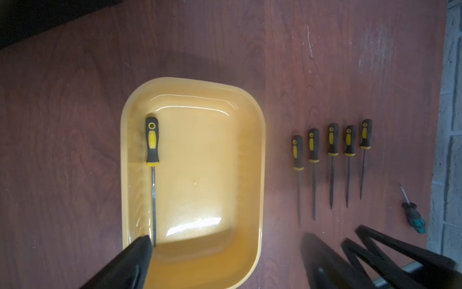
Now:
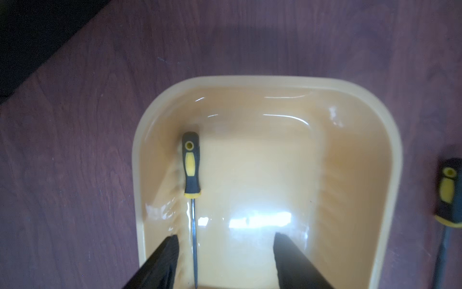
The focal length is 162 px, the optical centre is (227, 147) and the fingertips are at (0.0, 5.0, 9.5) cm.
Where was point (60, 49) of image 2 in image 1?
[24, 41]
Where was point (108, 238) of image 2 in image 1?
[62, 218]
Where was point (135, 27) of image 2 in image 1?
[105, 38]
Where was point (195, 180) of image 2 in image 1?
[155, 152]
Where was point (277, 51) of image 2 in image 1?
[208, 71]
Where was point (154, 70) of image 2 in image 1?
[120, 71]
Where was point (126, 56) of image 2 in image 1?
[95, 58]
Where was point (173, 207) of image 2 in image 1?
[137, 175]
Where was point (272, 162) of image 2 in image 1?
[208, 139]
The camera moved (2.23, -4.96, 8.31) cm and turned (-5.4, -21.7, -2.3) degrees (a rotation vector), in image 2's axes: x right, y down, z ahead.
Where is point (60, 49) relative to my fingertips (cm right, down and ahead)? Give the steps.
Match in image 1: (24, 41)
Lens distortion: small
Without the rotation = (24, 41) rotated by (5.4, 21.7, 2.3) degrees = (131, 48)
Parallax in x = 131 − 60 = 71 px
Pixels from centre = 131 − 227 = -96 px
Depth = (focal length × move right − pixels from centre × move ahead) / parallax = (162 × 2.23 − (-96) × 8.31) / 71 = (361.26 − (-797.76)) / 71 = 1159.02 / 71 = 16.3 cm
Right of the camera ≈ -16.9 cm
Down from the camera ≈ -9.4 cm
Offset = (right, down, depth) − fingertips = (-16.9, -9.4, 16.3) − (0.0, 5.0, 9.5) = (-16.9, -14.4, 6.8) cm
Between the fingers? no
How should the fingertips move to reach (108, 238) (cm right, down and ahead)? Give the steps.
Match in image 1: (62, 218)
Lens distortion: small
Without the rotation = (62, 218) rotated by (5.4, 21.7, 2.3) degrees = (157, 182)
Parallax in y = 182 − 238 = -56 px
Pixels from centre = 182 − 147 = 35 px
Depth = (focal length × move down − pixels from centre × move ahead) / parallax = (162 × (-4.96) − 35 × 8.31) / (-56) = (-803.52 − 290.85) / (-56) = -1094.37 / (-56) = 19.5 cm
Right of the camera ≈ -14.4 cm
Down from the camera ≈ 10.2 cm
Offset = (right, down, depth) − fingertips = (-14.4, 10.2, 19.5) − (0.0, 5.0, 9.5) = (-14.4, 5.2, 10.0) cm
Between the fingers? no
